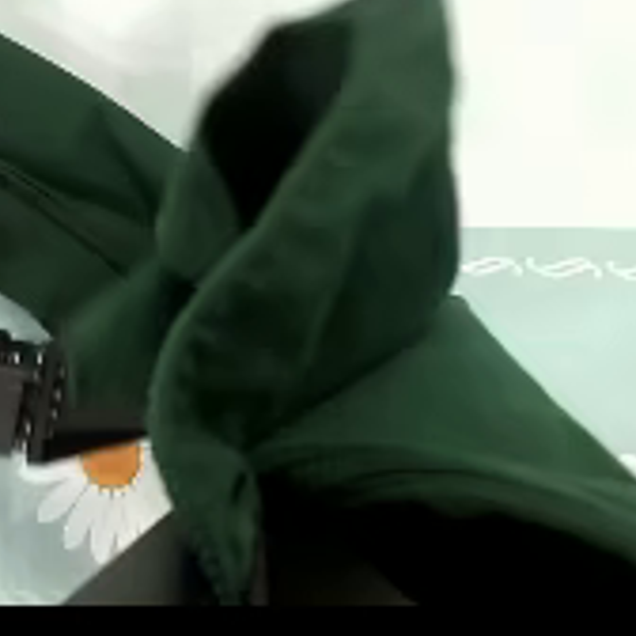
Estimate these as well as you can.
Seen from the camera, point (266, 13) lies at a depth of 461 mm.
The vector from point (70, 247) to point (516, 168) has a length of 230 mm.
Point (24, 149) sits 449 mm from the camera.
